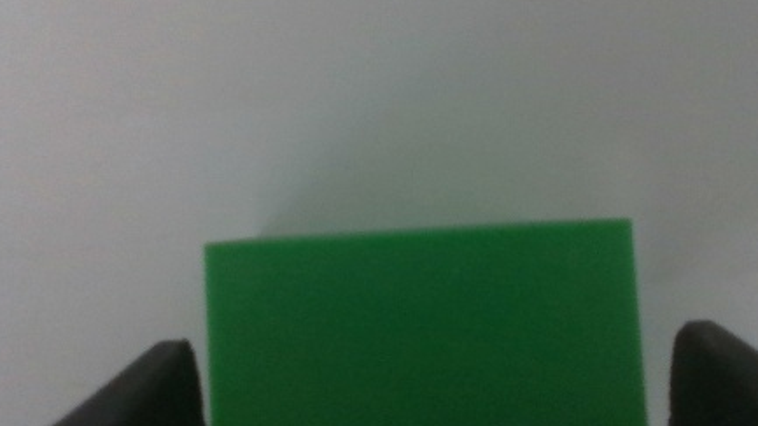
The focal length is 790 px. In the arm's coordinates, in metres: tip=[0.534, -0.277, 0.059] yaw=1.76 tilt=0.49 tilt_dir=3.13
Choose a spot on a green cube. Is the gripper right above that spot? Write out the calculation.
Green cube: at (421, 358)
Where the gripper would land: (453, 385)
Gap right in the image: about -0.006 m
Gap up in the image: about 0.005 m
Image right, in the arm's axes = (cos(yaw), sin(yaw)) = (cos(1.76), sin(1.76)) = (-0.188, 0.982)
Image up, in the arm's axes = (-sin(yaw), cos(yaw)) = (-0.982, -0.188)
Move = gap right * image right + gap up * image up = -0.006 * (-0.188, 0.982) + 0.005 * (-0.982, -0.188) = (-0.004, -0.007) m
Target = tip + move = (0.534, -0.277) + (-0.004, -0.007) = (0.530, -0.284) m
Distance to move = sqrt((-0.004)^2 + (-0.007)^2) = 0.008 m
Lined up (within 0.02 m)? 0.008 < 0.02, so yes
